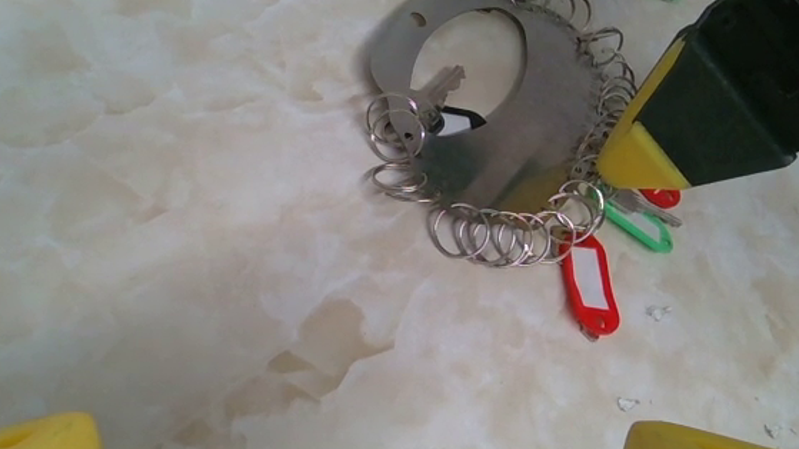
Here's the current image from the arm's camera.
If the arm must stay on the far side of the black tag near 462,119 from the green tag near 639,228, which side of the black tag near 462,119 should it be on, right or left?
left
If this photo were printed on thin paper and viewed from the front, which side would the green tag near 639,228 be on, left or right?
right
